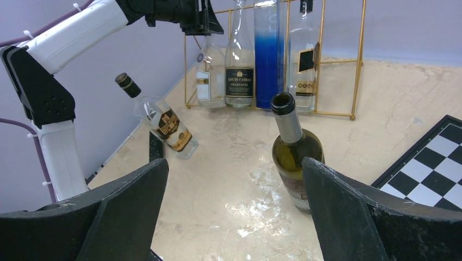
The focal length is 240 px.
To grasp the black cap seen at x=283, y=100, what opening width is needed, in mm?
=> The black cap seen at x=283, y=100: about 28 millimetres.
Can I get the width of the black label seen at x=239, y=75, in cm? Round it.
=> Something like 7 centimetres.
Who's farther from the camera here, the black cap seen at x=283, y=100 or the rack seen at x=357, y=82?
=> Looks like the rack.
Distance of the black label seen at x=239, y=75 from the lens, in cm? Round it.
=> The black label seen at x=239, y=75 sits about 62 centimetres away.
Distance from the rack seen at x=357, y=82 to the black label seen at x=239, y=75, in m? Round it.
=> roughly 0.29 metres
